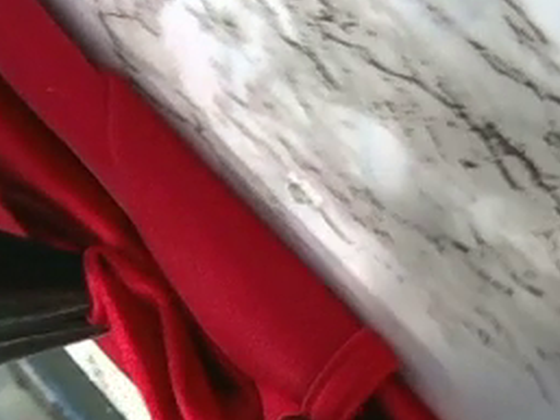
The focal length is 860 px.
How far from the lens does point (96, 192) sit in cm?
17.6

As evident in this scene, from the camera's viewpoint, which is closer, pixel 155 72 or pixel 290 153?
pixel 290 153

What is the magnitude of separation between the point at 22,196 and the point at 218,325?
0.221ft

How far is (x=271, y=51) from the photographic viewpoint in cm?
11.7

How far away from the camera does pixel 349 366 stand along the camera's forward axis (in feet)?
0.43

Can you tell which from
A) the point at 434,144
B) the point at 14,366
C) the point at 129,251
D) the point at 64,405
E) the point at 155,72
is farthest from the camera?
the point at 14,366

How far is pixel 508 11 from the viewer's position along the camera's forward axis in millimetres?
82

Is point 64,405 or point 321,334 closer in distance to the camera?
point 321,334

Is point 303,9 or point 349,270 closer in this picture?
point 303,9

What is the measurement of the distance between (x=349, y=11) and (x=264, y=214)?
0.05 metres

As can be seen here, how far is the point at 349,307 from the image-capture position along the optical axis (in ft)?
0.45

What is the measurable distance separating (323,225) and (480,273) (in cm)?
3.2

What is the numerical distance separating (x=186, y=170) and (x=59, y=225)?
53 millimetres

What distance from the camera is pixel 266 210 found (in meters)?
0.14

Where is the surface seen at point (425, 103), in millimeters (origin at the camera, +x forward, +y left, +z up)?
(98, -17, 12)

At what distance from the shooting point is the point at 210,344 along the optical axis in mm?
167

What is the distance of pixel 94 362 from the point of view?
31.1 cm

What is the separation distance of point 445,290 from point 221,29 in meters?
0.05

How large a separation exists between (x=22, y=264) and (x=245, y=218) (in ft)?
0.20

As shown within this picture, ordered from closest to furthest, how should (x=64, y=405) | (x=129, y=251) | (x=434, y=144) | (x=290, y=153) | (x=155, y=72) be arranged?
(x=434, y=144) < (x=290, y=153) < (x=155, y=72) < (x=129, y=251) < (x=64, y=405)

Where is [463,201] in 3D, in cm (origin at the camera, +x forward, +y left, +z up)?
(10.1, -2.2, 0.1)

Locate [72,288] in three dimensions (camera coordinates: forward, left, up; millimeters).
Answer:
(180, 42, -16)

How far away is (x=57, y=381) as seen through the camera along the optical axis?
1.303 feet
